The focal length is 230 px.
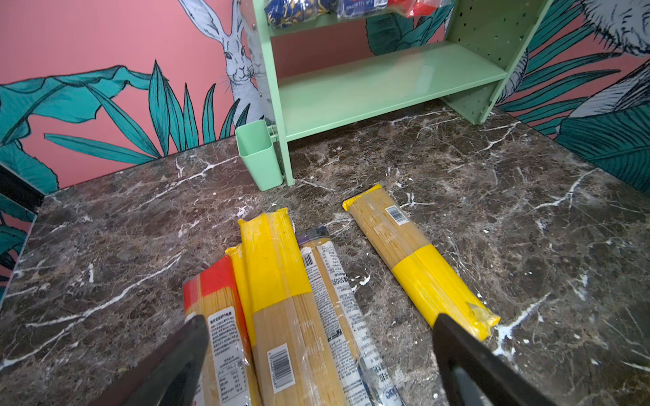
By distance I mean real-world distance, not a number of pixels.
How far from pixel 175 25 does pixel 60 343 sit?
0.537 metres

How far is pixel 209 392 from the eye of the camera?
0.851 ft

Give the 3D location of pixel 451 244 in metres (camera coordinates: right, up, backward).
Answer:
(0.227, -0.076, -0.388)

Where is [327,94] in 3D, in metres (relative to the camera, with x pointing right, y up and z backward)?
(0.018, 0.191, -0.457)

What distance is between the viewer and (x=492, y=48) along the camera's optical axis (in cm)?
49.4

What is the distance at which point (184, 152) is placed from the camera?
0.573 meters

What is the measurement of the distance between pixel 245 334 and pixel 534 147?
68.1cm

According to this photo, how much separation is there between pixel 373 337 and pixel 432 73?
0.488m

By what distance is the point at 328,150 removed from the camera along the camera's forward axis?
551 millimetres

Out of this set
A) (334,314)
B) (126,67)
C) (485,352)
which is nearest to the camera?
(485,352)

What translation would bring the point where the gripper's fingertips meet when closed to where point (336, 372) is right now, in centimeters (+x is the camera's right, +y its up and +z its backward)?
(2.1, -13.7, -16.6)

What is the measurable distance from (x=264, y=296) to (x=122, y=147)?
1.711 feet

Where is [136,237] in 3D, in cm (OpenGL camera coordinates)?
(-34.5, -7.4, -43.3)

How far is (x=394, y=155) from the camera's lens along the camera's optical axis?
0.525 metres

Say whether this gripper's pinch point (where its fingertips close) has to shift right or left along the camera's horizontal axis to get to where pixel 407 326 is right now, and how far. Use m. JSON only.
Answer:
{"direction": "right", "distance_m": 0.125}

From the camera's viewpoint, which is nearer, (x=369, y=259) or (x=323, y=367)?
(x=323, y=367)

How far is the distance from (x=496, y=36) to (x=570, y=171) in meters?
0.303

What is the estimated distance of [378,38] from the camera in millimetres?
641

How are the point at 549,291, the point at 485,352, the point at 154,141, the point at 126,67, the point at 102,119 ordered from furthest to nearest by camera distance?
1. the point at 154,141
2. the point at 102,119
3. the point at 126,67
4. the point at 549,291
5. the point at 485,352

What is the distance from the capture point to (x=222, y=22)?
1.570 feet

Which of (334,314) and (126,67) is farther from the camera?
(126,67)

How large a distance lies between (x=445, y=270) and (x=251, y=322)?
11.15 inches

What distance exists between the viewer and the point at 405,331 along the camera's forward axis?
0.316 m

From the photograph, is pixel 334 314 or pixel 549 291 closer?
pixel 334 314

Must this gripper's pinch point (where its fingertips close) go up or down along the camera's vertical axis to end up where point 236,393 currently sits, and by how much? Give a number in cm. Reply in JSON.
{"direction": "down", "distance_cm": 15.9}

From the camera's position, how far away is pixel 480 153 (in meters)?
0.515

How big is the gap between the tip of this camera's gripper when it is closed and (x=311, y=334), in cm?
21.1
